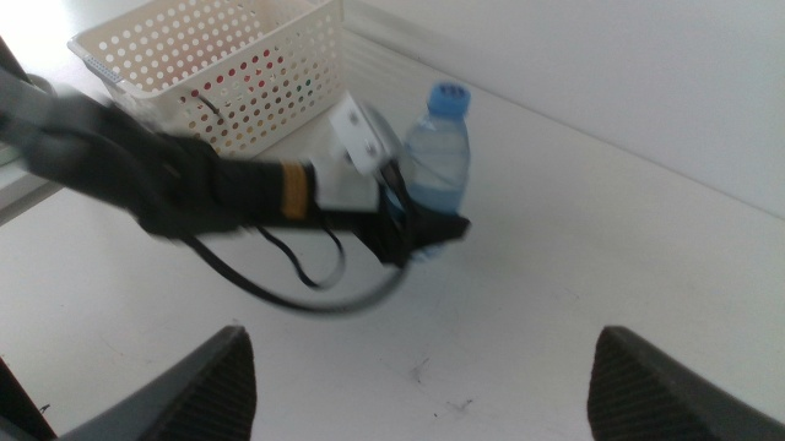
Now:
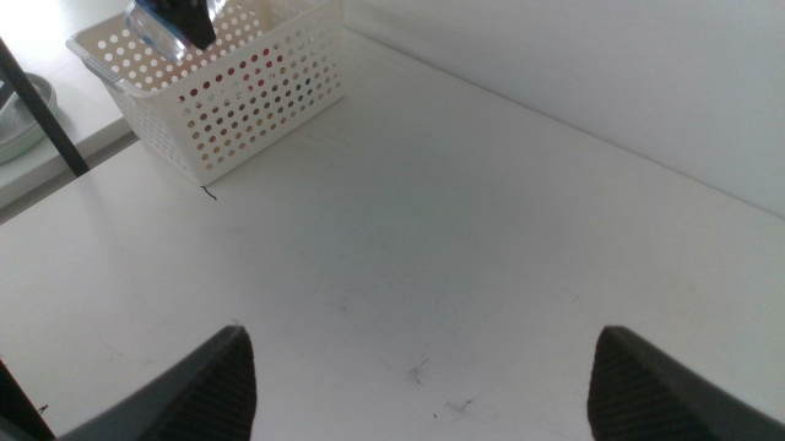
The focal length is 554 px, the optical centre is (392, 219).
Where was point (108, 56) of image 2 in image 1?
[109, 57]
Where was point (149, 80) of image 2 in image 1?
[149, 81]
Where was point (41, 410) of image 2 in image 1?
[42, 410]
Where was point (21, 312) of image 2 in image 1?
[22, 313]
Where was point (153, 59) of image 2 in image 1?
[154, 60]
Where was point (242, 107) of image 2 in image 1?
[242, 108]
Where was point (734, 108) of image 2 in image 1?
[732, 108]
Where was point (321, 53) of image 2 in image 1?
[322, 54]
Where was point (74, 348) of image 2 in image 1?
[74, 348]
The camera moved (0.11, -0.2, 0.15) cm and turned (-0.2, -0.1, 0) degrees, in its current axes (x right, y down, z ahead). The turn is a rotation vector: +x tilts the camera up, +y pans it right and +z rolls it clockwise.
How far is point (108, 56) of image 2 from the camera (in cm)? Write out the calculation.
Match in image 1: (109, 57)
Lens distortion: small
Without the rotation = (109, 57) rotated by (0.2, 0.1, 0) degrees = (110, 55)
Disparity in x = 110 - 108 = 2 px, too small to triangulate
Depth ~ 63.8 cm
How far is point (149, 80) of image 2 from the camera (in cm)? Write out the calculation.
Match in image 1: (149, 81)
Lens distortion: small
Without the rotation = (149, 81) rotated by (0.2, 0.1, 0) degrees = (150, 79)
Disparity in x = 150 - 149 = 1 px, too small to triangulate
Depth ~ 69.1 cm
